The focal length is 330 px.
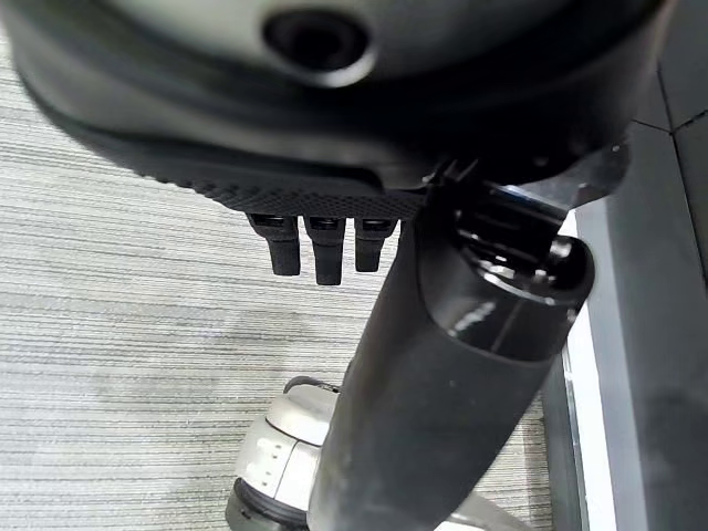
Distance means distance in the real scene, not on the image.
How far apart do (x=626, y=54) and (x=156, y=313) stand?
2.013 ft

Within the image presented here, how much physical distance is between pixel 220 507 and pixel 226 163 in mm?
596

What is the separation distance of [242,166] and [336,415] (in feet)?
0.245

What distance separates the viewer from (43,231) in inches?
20.46

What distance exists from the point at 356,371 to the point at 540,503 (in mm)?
716

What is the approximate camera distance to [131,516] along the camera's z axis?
1.532 feet

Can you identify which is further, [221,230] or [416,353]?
[221,230]

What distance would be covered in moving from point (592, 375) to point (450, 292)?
56.9 cm

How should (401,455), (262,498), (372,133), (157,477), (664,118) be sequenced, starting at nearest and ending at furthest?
(372,133) < (401,455) < (262,498) < (157,477) < (664,118)

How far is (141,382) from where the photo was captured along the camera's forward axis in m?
0.500

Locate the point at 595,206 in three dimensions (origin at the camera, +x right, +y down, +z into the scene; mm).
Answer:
(387, -123, 574)

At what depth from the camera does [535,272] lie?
0.061 metres

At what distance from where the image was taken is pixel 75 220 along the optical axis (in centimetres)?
53.3

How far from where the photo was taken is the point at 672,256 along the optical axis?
23.17 inches

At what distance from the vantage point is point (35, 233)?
1.695ft

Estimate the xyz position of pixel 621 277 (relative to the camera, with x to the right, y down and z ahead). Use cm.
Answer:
(41.5, -0.2, 55.3)

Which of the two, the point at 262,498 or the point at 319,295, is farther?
the point at 319,295

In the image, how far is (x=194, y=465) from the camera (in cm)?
49.7

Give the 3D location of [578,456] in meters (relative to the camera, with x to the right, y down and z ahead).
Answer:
(0.313, 0.267, 0.503)

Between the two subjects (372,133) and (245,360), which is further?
(245,360)

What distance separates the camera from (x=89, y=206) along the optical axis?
1.777 ft

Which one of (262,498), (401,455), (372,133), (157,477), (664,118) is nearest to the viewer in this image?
(372,133)

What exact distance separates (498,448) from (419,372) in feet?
0.075
